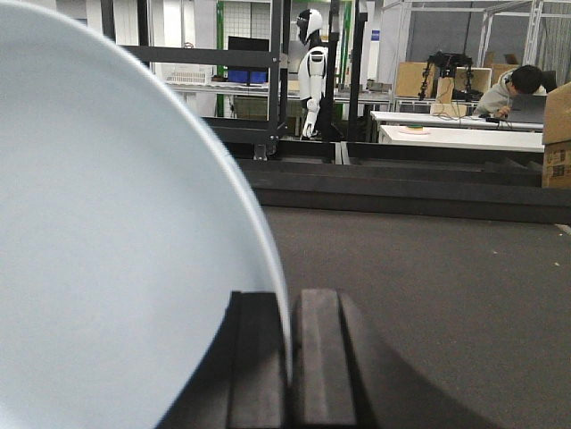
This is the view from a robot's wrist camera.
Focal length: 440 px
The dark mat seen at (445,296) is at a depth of 656 millimeters.
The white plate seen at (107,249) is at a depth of 159 millimeters.
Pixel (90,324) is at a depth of 154 millimeters.
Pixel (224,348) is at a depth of 84 millimeters.
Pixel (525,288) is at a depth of 683 millimeters.
